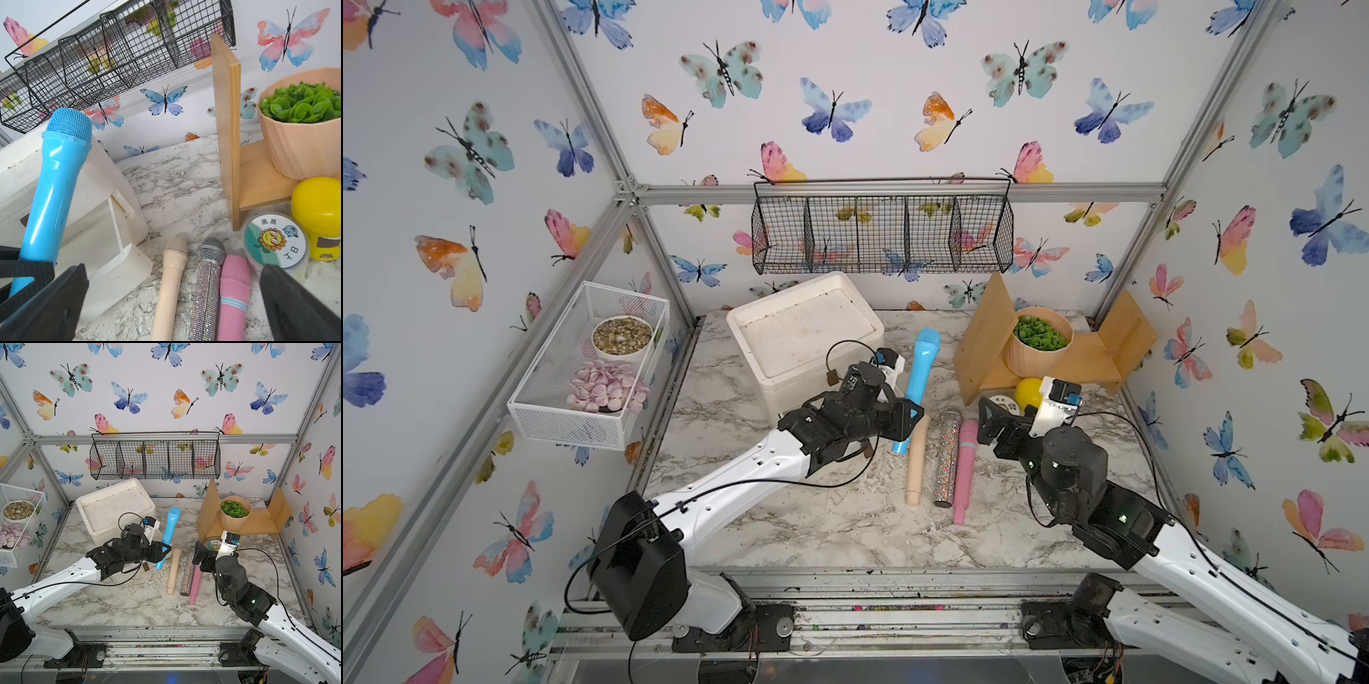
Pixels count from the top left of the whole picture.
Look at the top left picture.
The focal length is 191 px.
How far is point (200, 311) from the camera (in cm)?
28.6
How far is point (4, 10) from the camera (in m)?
0.478
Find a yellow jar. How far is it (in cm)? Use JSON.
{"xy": [325, 215], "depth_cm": 24.2}
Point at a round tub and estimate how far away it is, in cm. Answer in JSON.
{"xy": [276, 239], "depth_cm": 27.1}
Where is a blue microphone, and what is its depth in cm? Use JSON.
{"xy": [55, 191], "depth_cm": 19.0}
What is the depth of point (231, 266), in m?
0.311
